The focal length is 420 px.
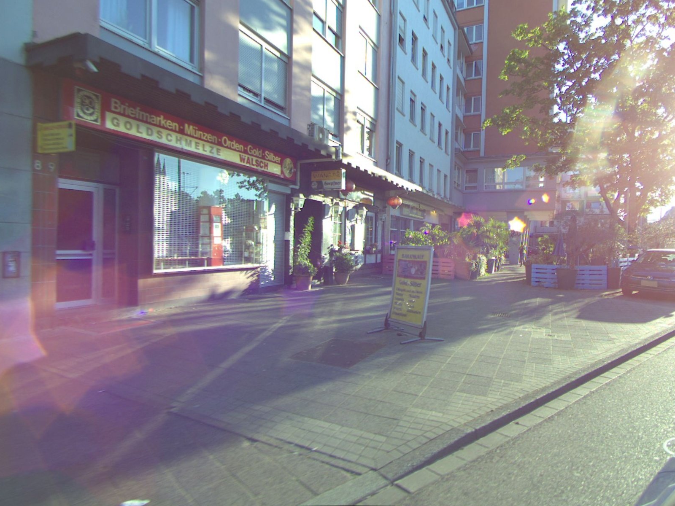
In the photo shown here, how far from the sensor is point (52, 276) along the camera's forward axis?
626 centimetres

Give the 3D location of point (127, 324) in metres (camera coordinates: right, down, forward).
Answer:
(-3.32, 1.08, 6.73)

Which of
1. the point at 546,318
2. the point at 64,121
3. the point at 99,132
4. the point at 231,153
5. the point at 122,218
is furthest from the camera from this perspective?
the point at 231,153

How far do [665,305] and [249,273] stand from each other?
397 inches

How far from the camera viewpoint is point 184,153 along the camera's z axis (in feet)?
26.9

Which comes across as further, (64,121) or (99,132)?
(99,132)

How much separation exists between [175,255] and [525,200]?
2918cm

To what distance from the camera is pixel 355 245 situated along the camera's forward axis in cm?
1541

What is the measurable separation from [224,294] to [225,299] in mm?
230

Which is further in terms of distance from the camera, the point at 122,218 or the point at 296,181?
the point at 296,181

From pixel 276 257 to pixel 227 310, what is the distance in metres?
3.54

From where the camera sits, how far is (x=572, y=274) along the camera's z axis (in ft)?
46.3

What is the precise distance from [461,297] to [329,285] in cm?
379

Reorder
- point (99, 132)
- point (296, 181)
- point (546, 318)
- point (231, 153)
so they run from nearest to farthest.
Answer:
point (99, 132) → point (546, 318) → point (231, 153) → point (296, 181)

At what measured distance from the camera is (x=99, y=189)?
7.57 metres

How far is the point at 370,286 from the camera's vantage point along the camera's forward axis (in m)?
12.6

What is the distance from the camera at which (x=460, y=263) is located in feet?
54.0

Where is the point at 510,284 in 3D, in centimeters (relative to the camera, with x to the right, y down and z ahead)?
(618, 108, 1477)

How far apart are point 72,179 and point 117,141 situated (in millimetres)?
1005

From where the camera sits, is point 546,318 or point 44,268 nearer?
point 44,268

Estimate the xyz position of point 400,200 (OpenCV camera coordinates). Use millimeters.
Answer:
(2583, -2084, 17115)

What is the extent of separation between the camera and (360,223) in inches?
613

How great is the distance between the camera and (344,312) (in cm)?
841
